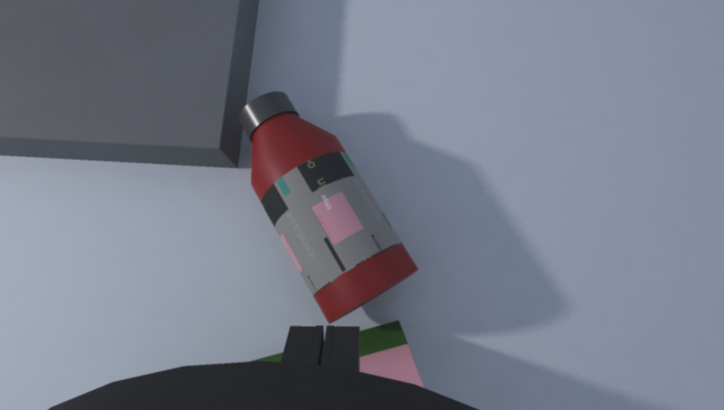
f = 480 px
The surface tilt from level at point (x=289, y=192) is 23°.
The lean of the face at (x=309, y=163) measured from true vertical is 79°.
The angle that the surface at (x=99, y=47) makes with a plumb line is 90°.
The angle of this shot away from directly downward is 13°.
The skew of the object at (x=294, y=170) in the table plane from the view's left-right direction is 59°.
